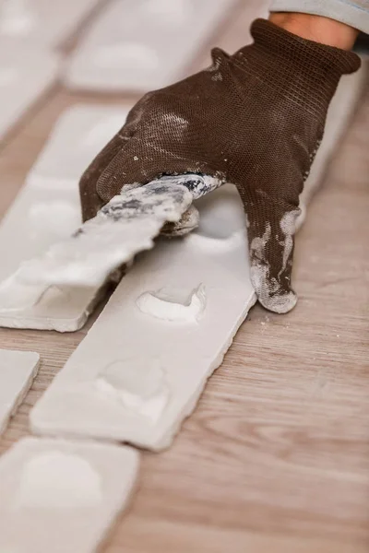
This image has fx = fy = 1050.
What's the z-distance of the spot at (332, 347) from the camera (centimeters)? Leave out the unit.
61.5
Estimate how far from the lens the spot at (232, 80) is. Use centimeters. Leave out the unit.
64.3
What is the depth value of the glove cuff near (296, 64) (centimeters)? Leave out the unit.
64.3
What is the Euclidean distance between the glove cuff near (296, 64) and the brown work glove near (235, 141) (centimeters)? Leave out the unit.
6.4
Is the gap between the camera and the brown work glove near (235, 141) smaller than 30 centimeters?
No
